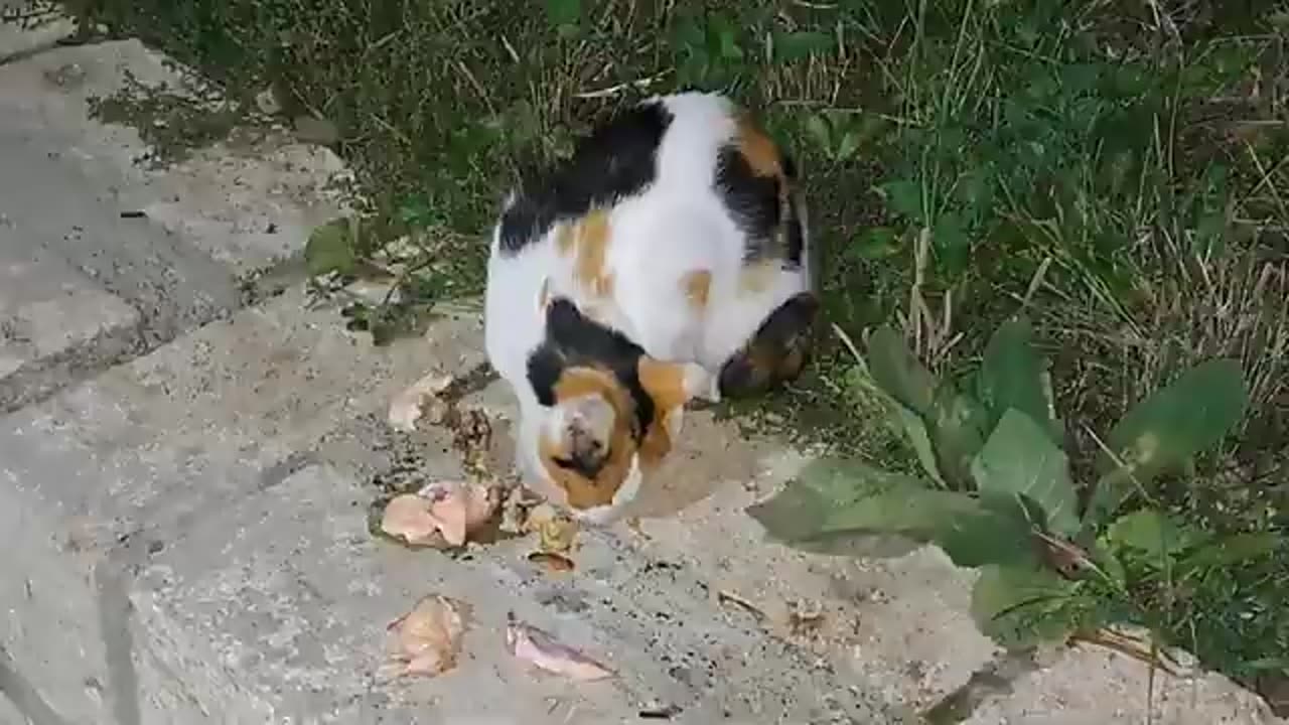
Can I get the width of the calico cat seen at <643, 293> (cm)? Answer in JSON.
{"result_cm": 23.6}

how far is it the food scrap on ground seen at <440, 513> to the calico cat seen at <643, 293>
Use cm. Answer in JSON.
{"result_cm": 20.6}

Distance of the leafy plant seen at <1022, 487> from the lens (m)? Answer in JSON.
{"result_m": 1.910}

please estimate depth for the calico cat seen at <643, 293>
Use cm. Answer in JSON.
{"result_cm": 202.5}

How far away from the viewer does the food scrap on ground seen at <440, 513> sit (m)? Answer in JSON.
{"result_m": 2.005}

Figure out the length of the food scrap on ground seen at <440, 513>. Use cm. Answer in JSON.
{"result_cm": 8.3}

